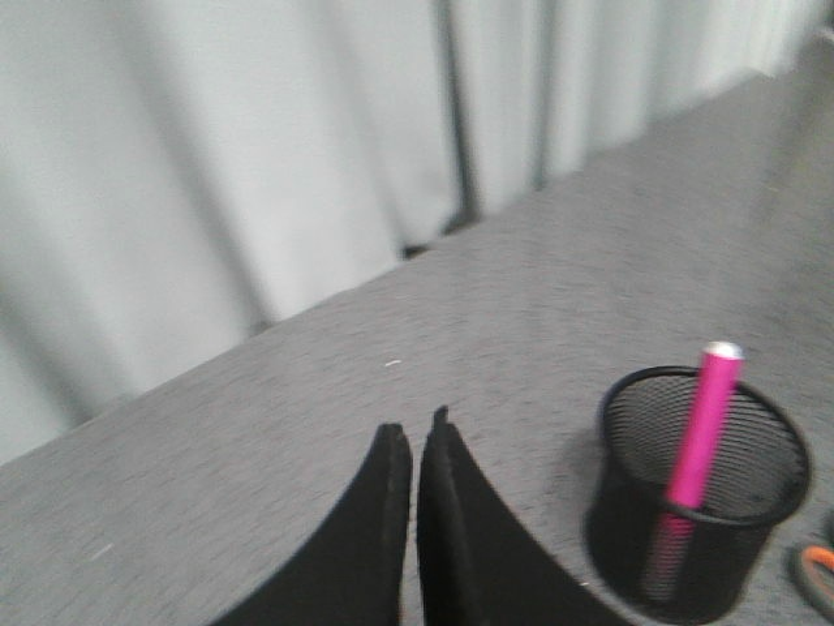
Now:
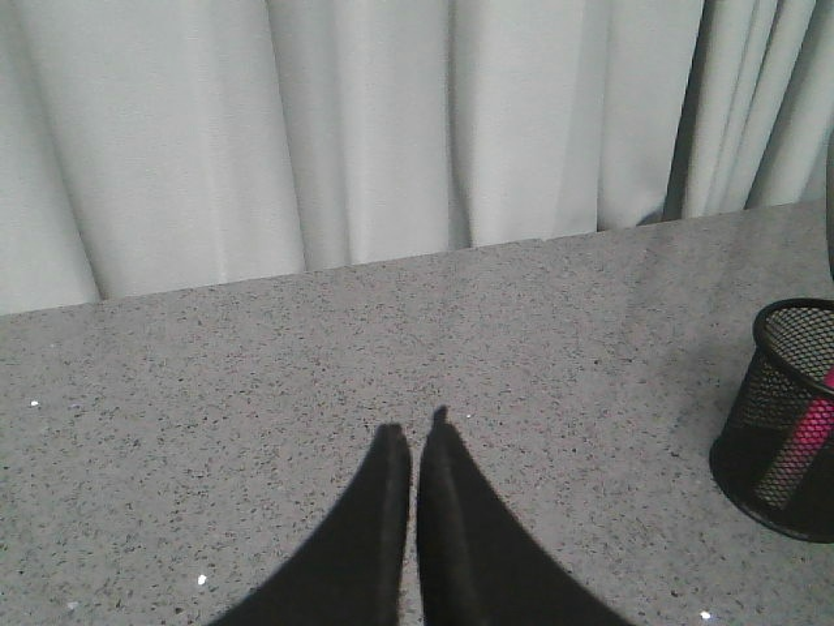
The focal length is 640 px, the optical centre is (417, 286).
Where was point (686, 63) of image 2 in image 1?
[443, 64]
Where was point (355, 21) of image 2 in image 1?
[20, 139]
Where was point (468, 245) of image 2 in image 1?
[265, 326]
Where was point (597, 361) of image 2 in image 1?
hidden
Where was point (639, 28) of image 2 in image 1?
[385, 40]
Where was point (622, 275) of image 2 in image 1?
[441, 315]
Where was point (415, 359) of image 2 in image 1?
[241, 528]
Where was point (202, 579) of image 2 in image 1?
out of view
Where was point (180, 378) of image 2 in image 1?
out of view
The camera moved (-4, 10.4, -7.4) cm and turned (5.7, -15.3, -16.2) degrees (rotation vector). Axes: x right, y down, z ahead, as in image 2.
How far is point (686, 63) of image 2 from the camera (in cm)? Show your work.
In image 1: (443, 64)
Lens distortion: small
Without the rotation = (443, 64) rotated by (-5.7, 15.3, 16.2) degrees = (670, 163)
Shift in y = 163 − 63 = 100 px
Pixels from centre = 163 − 286 = -123 px
Depth = (focal length × move down − pixels from centre × move ahead) ÷ shift = (640 × 10.4 − (-123) × (-7.4)) ÷ 100 = (6656 − 910.2) ÷ 100 = 5745.8 ÷ 100 = 57.5 cm
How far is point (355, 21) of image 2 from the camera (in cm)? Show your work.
In image 1: (20, 139)
Lens distortion: small
Without the rotation = (20, 139) rotated by (-5.7, 15.3, 16.2) degrees = (270, 147)
Shift in y = 147 − 21 = 126 px
Pixels from centre = 147 − 286 = -139 px
Depth = (focal length × move down − pixels from centre × move ahead) ÷ shift = (640 × 10.4 − (-139) × (-7.4)) ÷ 126 = (6656 − 1028.6) ÷ 126 = 5627.4 ÷ 126 = 44.7 cm
